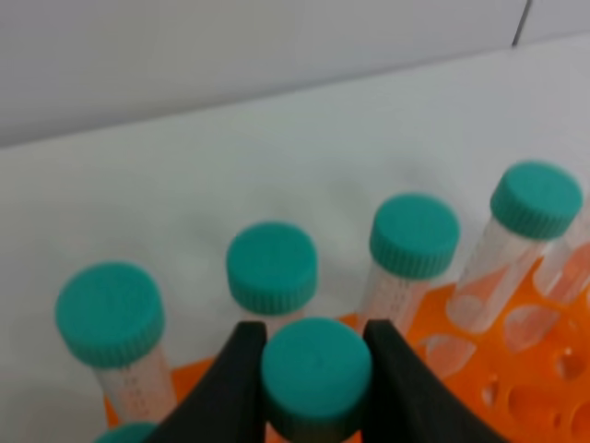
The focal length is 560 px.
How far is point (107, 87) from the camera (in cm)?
32.6
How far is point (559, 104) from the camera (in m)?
0.383
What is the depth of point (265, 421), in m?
0.114
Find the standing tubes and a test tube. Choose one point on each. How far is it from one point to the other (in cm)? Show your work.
Standing tubes: pixel (272, 268), depth ≈ 12.4 cm
Test tube: pixel (315, 380), depth ≈ 9.7 cm
Gap in the image plane ≈ 1.9 cm
Depth gap = 12.4 - 9.7 = 2.7 cm
Total distance = √(gap in the image plane² + depth gap²) = √(1.9² + 2.7²) = 3.3 cm
